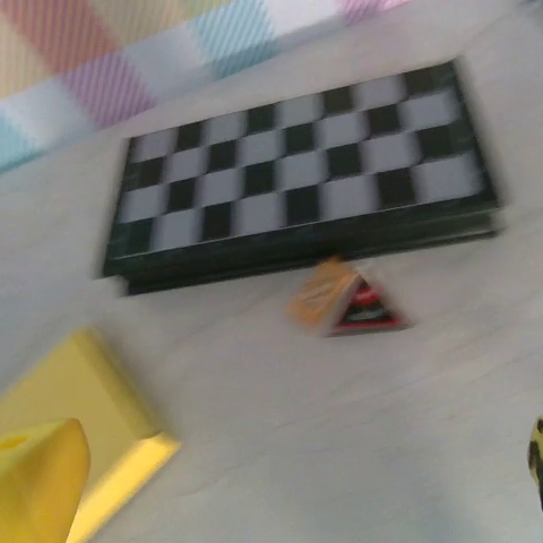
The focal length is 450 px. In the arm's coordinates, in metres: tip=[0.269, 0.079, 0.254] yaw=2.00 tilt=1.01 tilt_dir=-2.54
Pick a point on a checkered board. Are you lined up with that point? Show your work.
Checkered board: at (301, 175)
Spot straight below the gripper: (400, 502)
Offset right in the picture ≈ -0.054 m
Offset up in the picture ≈ 0.261 m
Picture right, in the arm's axes = (cos(yaw), sin(yaw)) = (cos(2.00), sin(2.00)) = (-0.416, 0.909)
Picture up, in the arm's axes = (-sin(yaw), cos(yaw)) = (-0.909, -0.416)
Move = offset right * picture right + offset up * picture up = -0.054 * (-0.416, 0.909) + 0.261 * (-0.909, -0.416) = (-0.215, -0.158) m
New position = tip + move = (0.269, 0.079) + (-0.215, -0.158) = (0.054, -0.079) m
Length of the move = sqrt((-0.215)^2 + (-0.158)^2) = 0.267 m
Lined up (within 0.02 m)? 0.267 >= 0.02, so no
